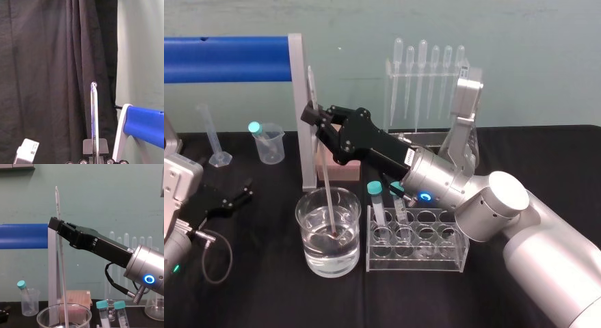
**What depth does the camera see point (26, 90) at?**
118.0 cm

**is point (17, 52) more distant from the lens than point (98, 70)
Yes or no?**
yes

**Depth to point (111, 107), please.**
95.2 cm

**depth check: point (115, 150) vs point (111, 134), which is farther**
point (111, 134)

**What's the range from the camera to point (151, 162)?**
53.8 cm

